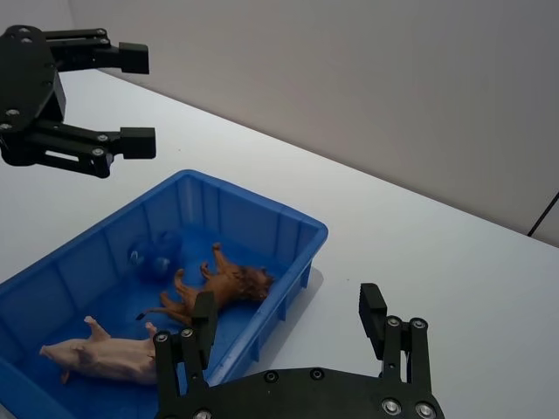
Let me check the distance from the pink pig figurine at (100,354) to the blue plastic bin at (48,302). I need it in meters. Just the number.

0.070

